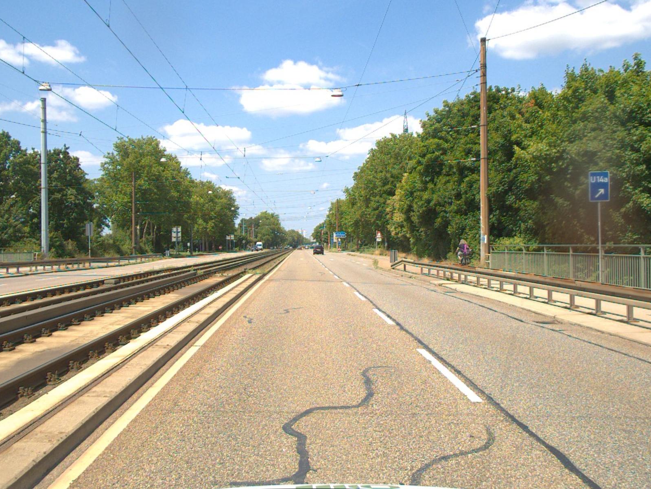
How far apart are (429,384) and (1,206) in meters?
51.2

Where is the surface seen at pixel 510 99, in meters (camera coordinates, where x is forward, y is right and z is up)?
(43.55, 12.17, 9.12)

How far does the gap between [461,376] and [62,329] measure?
7.08 metres

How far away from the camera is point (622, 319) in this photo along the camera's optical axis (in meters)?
12.6

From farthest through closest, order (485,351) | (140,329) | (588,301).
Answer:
(588,301) → (140,329) → (485,351)

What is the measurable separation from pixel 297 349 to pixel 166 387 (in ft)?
9.20

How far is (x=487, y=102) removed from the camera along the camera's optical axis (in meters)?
44.5

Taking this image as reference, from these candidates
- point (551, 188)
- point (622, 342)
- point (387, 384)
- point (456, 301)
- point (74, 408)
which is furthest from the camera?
point (551, 188)

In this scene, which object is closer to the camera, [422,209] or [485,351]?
[485,351]

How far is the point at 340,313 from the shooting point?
1401 cm

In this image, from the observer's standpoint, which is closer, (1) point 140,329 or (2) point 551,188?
(1) point 140,329

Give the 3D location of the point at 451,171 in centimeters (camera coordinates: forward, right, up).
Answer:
(4532, 867, 479)

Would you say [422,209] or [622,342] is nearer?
[622,342]

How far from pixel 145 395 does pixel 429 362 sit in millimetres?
3701

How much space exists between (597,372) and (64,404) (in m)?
5.95

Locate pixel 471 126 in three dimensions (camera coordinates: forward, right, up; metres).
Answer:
(45.10, 10.01, 7.68)

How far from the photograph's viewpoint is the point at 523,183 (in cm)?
3221

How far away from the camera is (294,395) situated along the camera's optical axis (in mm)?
6551

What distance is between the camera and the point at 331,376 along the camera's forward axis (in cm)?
750

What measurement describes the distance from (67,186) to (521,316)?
2237 inches

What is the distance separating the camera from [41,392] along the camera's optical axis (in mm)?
6601

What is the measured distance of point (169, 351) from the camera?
8406mm

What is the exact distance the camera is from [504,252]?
3116 cm
